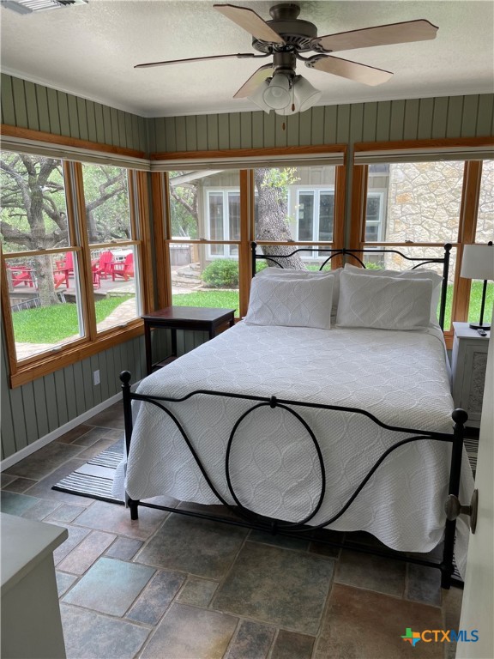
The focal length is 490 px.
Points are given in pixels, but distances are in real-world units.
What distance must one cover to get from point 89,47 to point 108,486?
238 centimetres

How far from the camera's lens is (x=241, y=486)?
90.2 inches

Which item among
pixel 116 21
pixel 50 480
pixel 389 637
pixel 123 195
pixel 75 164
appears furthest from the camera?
pixel 123 195

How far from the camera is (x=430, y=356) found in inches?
109

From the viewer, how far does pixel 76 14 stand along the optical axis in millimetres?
2107

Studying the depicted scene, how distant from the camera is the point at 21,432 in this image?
316 cm

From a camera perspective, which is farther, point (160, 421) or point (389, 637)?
point (160, 421)

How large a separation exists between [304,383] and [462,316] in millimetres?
2194

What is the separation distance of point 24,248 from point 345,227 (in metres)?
2.43

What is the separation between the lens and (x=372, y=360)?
268 centimetres

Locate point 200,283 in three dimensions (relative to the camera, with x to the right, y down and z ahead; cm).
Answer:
(-44, -43, 462)

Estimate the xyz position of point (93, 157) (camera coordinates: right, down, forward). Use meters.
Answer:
(-1.13, -1.26, 3.59)

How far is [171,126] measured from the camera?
4.32m

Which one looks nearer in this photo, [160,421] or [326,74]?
[160,421]

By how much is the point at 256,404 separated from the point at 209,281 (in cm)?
254

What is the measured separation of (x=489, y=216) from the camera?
3758 millimetres

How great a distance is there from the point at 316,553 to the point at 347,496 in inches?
14.5

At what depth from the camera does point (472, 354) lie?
340 centimetres

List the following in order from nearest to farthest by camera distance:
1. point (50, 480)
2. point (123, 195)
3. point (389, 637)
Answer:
1. point (389, 637)
2. point (50, 480)
3. point (123, 195)

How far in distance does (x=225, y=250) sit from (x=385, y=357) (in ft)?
7.08

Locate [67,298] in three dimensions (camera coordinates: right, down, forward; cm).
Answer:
(-131, -23, 357)

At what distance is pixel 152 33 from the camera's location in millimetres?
2352

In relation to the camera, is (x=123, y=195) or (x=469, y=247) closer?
(x=469, y=247)
